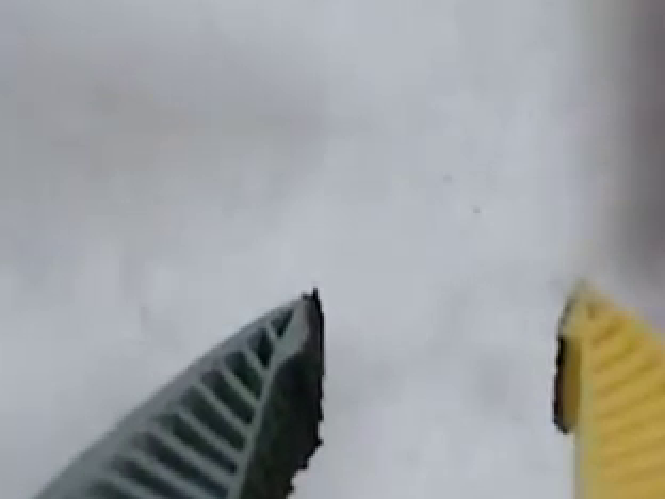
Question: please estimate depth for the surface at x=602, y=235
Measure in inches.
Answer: Approximately 7.0 in.

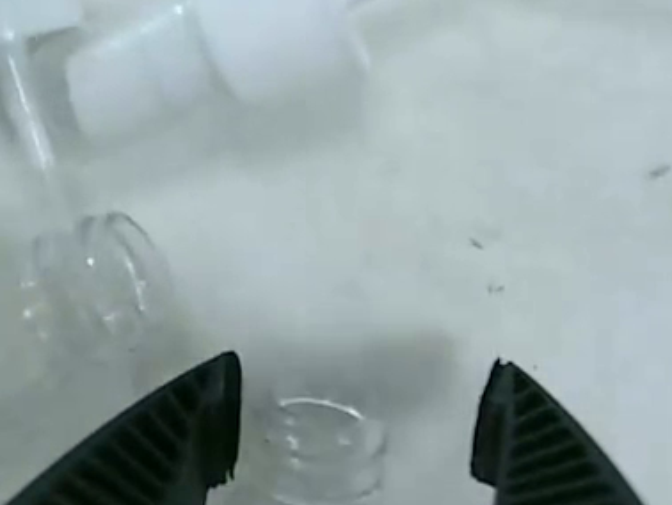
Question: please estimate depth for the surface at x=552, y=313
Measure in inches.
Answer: Approximately 5.4 in.

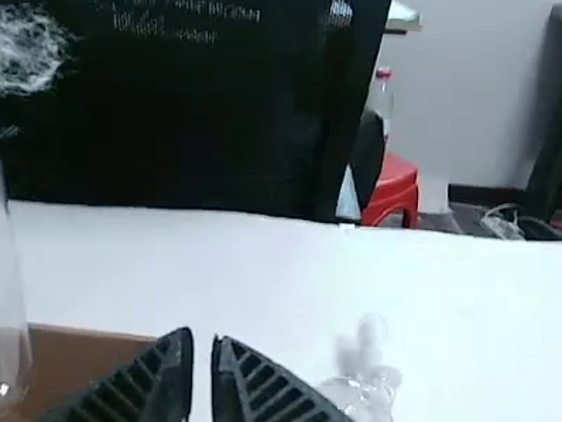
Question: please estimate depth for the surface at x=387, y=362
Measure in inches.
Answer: Approximately 14.7 in.

